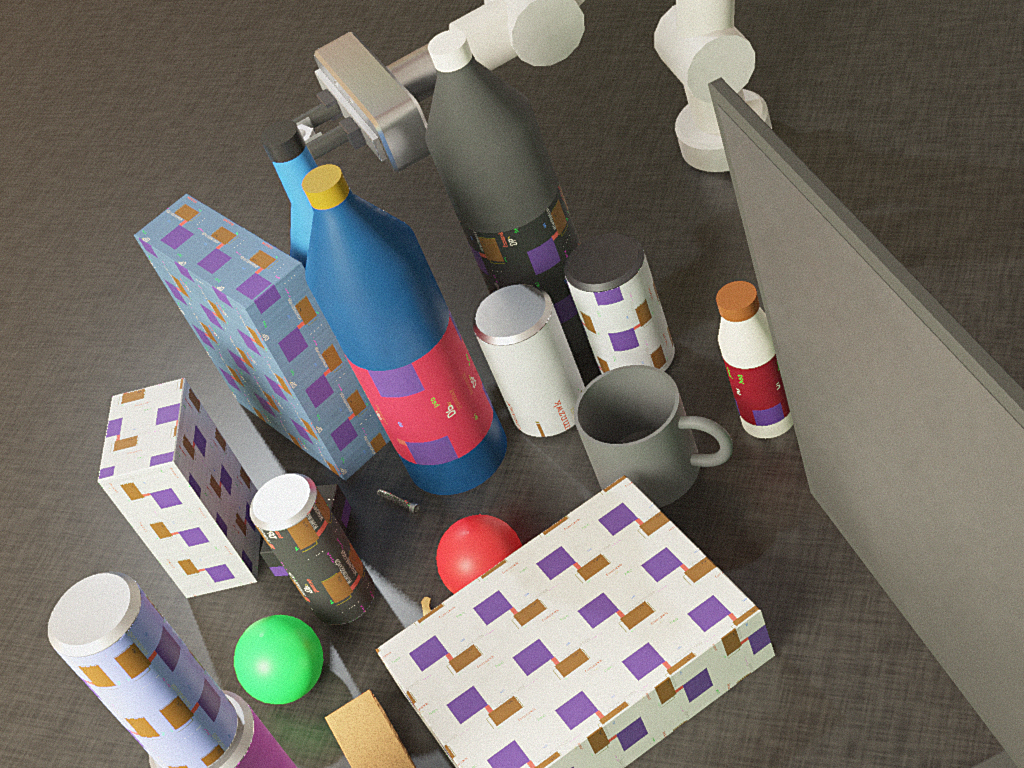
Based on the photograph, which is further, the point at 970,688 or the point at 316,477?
the point at 316,477

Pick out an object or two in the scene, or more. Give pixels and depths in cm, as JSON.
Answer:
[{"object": "box", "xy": [580, 643], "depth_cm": 110.4}, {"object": "bottle", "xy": [752, 362], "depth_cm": 119.1}]

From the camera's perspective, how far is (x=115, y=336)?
158.3cm

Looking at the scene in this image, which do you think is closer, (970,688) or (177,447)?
(970,688)

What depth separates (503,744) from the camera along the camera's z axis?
1.07 metres

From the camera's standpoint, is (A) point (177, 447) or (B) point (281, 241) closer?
(A) point (177, 447)

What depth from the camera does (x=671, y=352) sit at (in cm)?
133.0

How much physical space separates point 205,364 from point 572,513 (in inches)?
19.13

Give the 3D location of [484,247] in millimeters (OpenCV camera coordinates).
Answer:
(-22, -111, 1294)

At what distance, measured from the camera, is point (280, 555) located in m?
1.19

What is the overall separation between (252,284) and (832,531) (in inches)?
18.83

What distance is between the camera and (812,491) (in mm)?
1056

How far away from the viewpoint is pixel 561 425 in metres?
1.31

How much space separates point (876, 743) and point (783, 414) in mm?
286

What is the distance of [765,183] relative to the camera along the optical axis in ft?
2.64

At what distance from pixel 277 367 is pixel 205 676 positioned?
0.41m

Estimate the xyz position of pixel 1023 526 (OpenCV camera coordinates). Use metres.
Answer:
(0.221, 0.061, 0.684)

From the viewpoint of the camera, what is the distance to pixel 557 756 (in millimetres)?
1049
